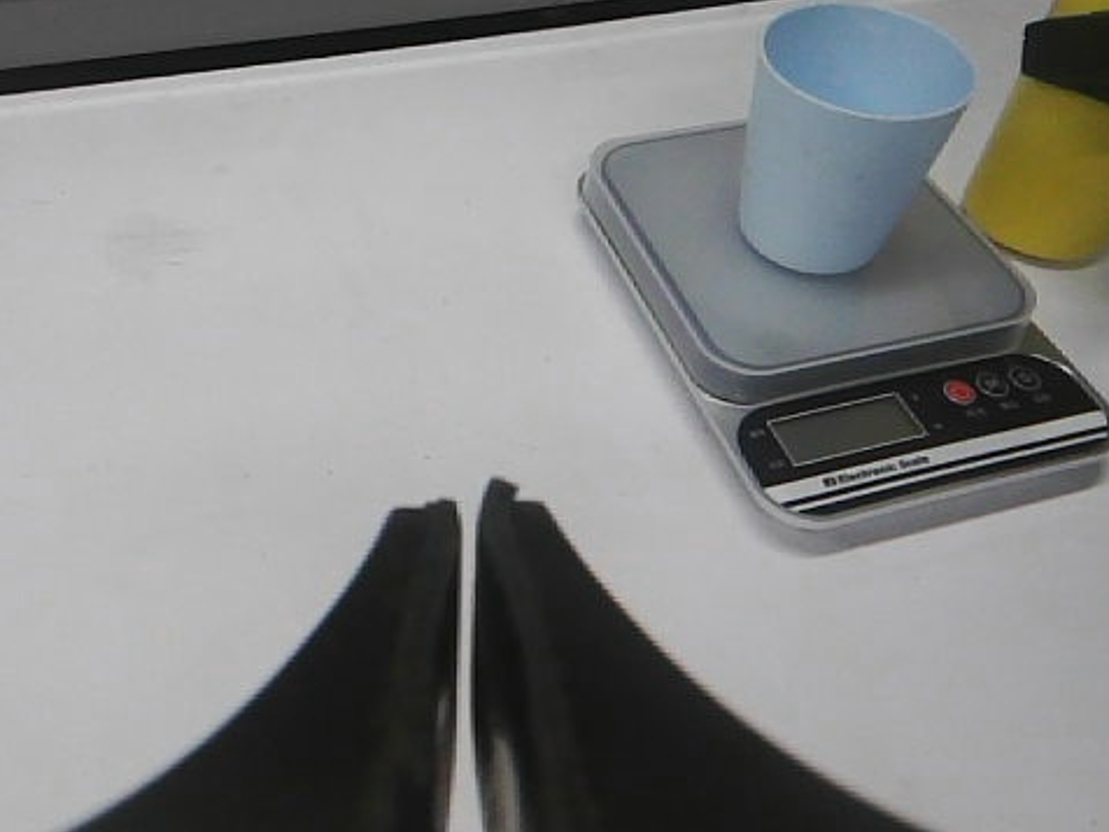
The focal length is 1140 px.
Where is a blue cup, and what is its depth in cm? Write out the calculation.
Position in the image: (846, 138)
Edges: (826, 273), (879, 8)
Size in pixels = √((879 − 826)² + (273 − 8)²) = 270 px
True size ≈ 10.0 cm
Depth = focal length × true size ÷ size in pixels = 1140 × 10.0 ÷ 270 = 42.2 cm
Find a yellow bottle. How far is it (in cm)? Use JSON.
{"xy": [1065, 173], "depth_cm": 48.0}
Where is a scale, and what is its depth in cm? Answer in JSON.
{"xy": [856, 339], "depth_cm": 42.6}
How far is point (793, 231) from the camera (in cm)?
43.2
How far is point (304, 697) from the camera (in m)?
0.081
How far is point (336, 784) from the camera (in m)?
0.068
